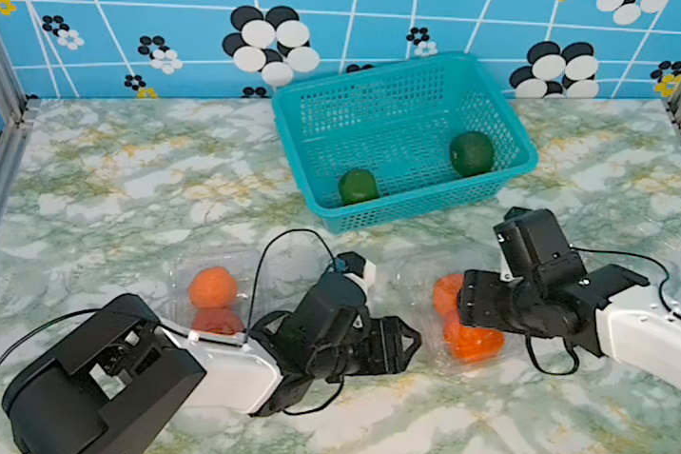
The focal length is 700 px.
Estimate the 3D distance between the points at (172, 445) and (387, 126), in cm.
61.1
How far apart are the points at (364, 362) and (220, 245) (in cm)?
32.3
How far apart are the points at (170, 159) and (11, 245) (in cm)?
27.5
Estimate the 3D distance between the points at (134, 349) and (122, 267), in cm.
49.2
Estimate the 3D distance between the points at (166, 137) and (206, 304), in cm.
35.9
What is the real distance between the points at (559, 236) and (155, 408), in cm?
44.1
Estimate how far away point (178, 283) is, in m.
0.983
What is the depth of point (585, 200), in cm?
110.2
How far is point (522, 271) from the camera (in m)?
0.730
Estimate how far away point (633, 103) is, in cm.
123.0
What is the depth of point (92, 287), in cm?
100.4
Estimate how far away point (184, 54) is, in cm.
120.0
